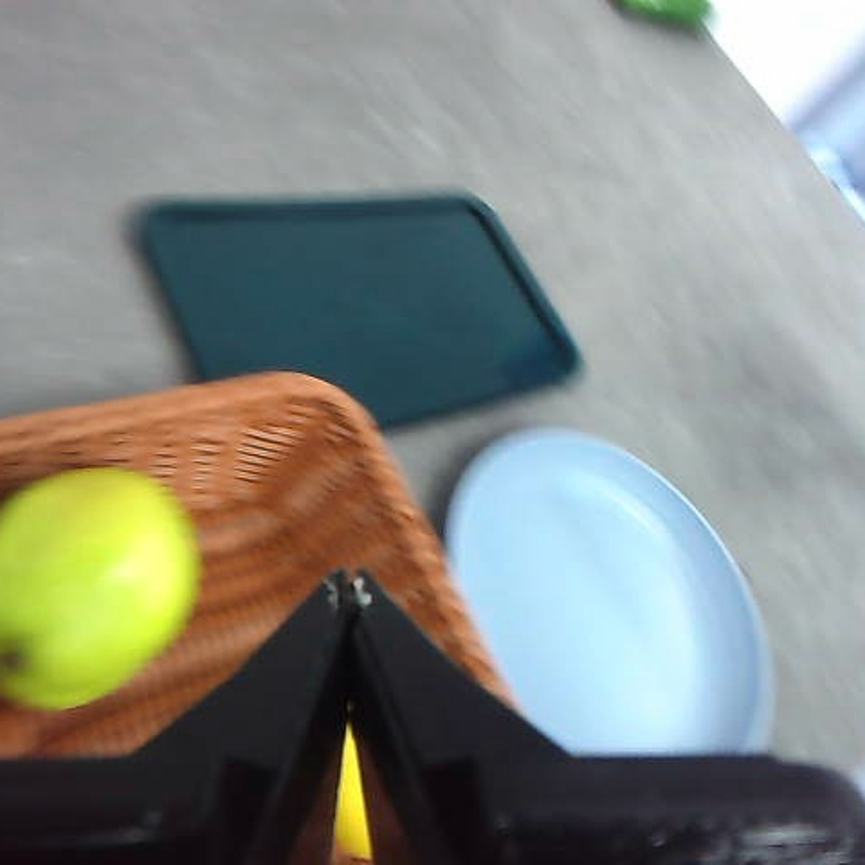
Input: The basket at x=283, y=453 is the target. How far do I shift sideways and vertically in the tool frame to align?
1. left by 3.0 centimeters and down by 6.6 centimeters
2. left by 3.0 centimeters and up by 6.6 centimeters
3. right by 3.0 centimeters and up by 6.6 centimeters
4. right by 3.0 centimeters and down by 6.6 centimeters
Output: 1
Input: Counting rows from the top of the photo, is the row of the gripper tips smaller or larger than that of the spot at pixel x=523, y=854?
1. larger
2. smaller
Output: 2
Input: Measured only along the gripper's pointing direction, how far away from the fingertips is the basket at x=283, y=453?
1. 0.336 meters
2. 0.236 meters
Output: 2
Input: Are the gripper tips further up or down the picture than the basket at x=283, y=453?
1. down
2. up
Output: 1
